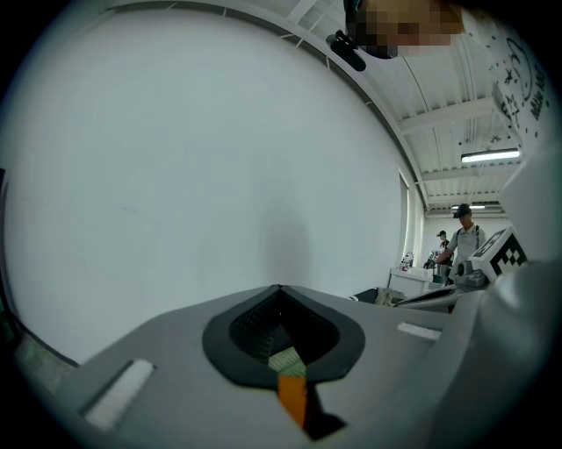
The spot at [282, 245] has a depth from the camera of 542 millimetres.
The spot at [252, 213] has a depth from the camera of 479 millimetres.
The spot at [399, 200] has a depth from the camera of 1417 millimetres.
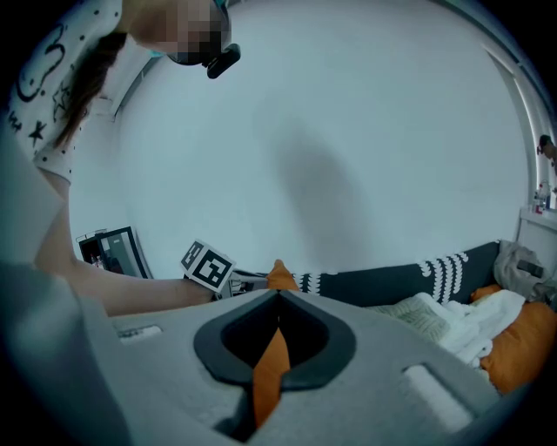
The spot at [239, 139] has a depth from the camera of 465 millimetres.
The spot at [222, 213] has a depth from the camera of 561 millimetres.
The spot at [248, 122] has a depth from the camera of 438 millimetres.
